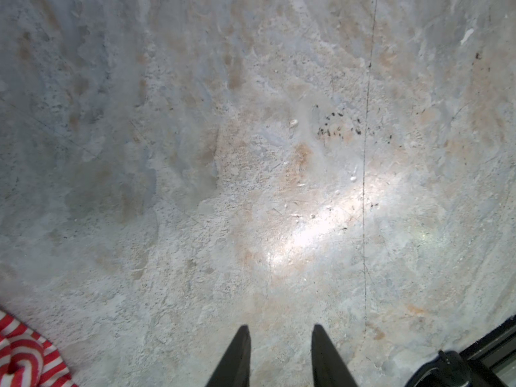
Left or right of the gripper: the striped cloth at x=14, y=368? Left, judging by the image.
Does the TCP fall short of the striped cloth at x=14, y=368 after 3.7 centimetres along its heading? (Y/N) N.
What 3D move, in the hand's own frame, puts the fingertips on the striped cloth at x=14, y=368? Move the gripper 15.2 centimetres left, 4.8 centimetres down and 1.7 centimetres forward.
